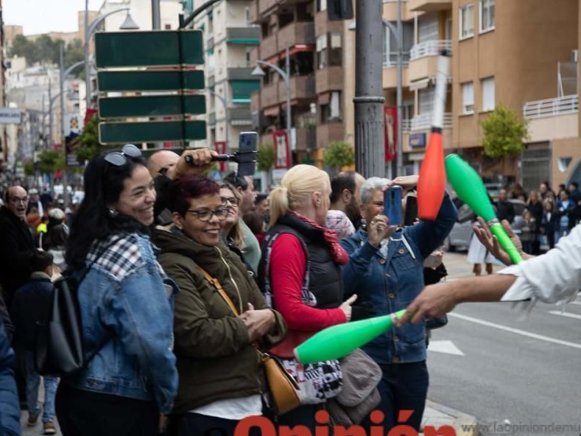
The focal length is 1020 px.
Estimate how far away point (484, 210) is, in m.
3.611
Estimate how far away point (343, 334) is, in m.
3.166
